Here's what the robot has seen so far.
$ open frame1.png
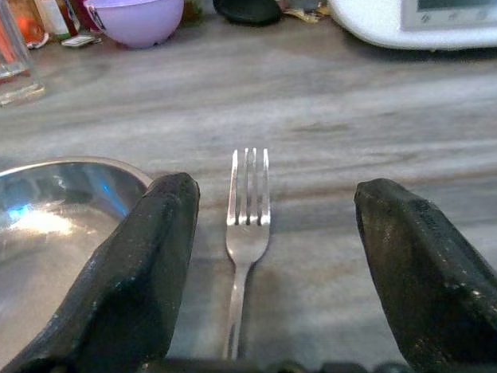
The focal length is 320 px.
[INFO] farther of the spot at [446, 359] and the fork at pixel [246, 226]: the fork at pixel [246, 226]
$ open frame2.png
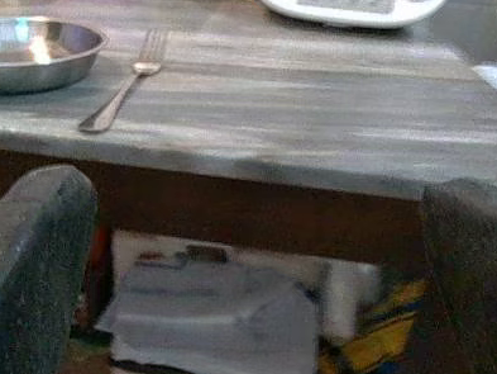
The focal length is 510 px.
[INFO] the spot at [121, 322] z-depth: 79.8 cm
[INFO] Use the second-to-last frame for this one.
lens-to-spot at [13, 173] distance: 17.4 cm
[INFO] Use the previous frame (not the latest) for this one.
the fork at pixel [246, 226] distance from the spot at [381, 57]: 27.8 cm
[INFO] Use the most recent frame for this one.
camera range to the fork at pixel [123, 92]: 40.3 cm
